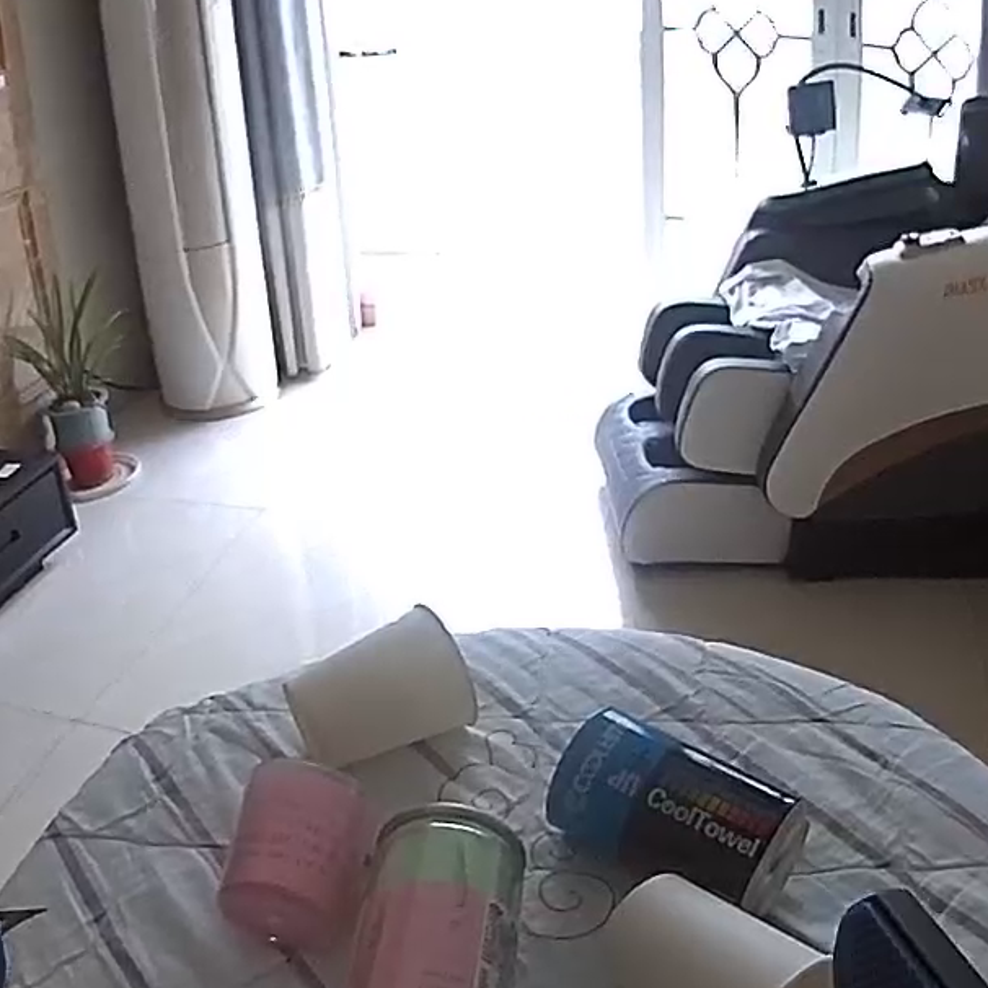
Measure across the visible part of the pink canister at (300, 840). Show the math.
Physical size ≈ 8.6 cm
Endpoints: (274, 948), (319, 766)
Size in pixels = √((319 − 274)² + (948 − 766)²) = 187 px
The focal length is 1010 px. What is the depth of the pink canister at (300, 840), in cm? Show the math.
Distance from the camera = focal length × physical size / size in pixels = 1010 × 8.6 / 187 = 46.4 cm
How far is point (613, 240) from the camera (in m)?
2.946
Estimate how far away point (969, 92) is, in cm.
211.0
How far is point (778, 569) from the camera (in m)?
1.957
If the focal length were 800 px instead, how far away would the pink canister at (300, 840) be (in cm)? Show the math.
Distance from the camera = focal length × physical size / size in pixels = 800 × 8.6 / 187 = 36.8 cm
